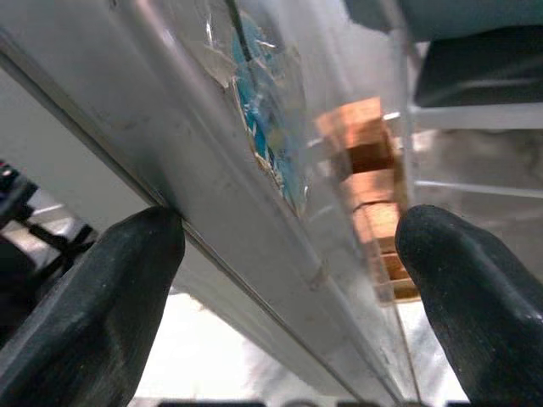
Relative to the camera, pixel 91,210 sits at a depth of 10.2 centimetres.
Relative to the camera, pixel 504,175 sits at a depth of 86.3 centimetres.
Relative to the camera, pixel 399,230 sits at a depth of 9.8 centimetres.
Relative to the camera, pixel 232,199 sits at a depth of 9.1 centimetres.
